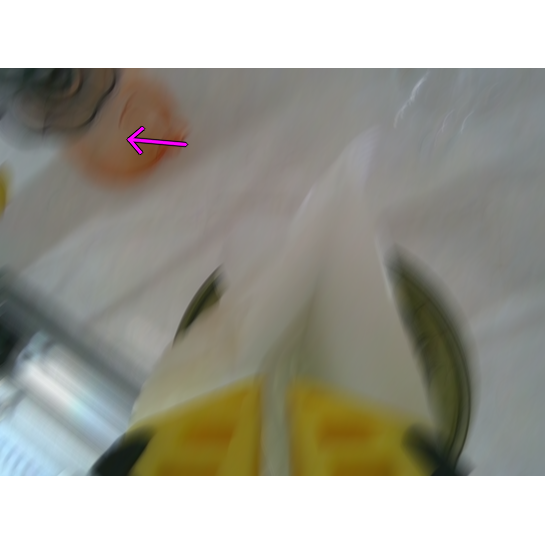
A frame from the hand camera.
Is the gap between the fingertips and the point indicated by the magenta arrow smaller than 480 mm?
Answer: Yes.
